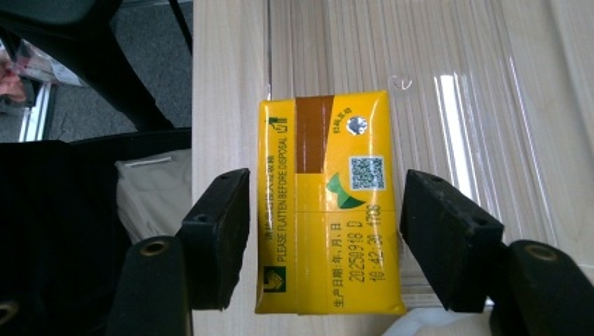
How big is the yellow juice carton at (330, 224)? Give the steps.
Physical span ≈ 6.1 cm
Edges: (329, 312), (332, 95)
Span in the image = sqrt((332 - 329)^2 + (312 - 95)^2) = 217 px
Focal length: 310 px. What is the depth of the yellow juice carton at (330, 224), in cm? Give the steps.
Distance from the camera = focal length * physical span / span in the image = 310 * 6.1 / 217 = 8.7 cm
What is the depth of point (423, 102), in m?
0.208
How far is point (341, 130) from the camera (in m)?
0.088
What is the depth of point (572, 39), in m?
0.206
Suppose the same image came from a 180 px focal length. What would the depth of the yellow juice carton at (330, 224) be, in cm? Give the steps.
Distance from the camera = focal length * physical span / span in the image = 180 * 6.1 / 217 = 5.1 cm
